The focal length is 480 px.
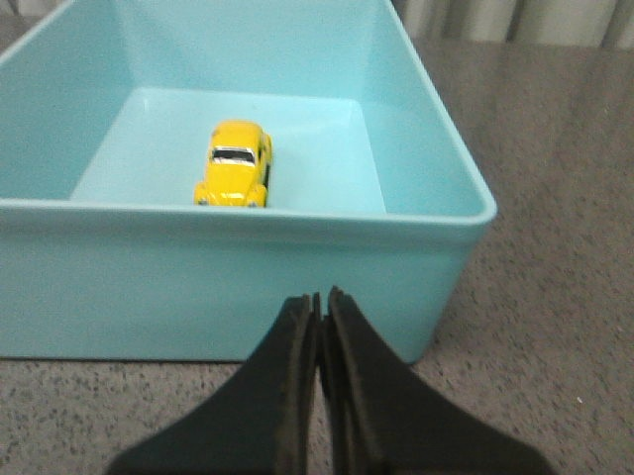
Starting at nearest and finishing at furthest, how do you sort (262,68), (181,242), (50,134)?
(181,242) < (50,134) < (262,68)

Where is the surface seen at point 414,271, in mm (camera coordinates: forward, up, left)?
(201, -23, -40)

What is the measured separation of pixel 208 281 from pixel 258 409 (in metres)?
0.14

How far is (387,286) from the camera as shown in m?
0.21

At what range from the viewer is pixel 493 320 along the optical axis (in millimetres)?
279

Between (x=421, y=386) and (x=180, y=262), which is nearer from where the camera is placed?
(x=421, y=386)

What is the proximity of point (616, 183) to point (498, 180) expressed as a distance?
0.10 m

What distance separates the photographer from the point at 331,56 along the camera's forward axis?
1.495 ft

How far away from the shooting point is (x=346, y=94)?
479mm

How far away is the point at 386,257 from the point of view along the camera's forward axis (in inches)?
7.67

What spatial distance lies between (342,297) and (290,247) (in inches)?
2.86

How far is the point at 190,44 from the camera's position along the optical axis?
0.44 m

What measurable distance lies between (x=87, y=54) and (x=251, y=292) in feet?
0.85

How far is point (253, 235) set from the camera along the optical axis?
7.24 inches

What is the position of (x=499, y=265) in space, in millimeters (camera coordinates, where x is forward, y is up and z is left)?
(315, -32, -117)

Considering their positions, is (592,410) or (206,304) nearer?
(206,304)

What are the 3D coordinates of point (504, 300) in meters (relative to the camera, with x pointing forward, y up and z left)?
(0.291, -0.051, -0.111)

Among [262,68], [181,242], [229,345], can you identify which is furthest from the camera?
[262,68]

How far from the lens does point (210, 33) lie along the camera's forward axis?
1.437 feet

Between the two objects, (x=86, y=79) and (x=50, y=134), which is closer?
(x=50, y=134)

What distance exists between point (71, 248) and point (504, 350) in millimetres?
217

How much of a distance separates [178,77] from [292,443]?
447 millimetres

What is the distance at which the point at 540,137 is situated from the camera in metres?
0.46
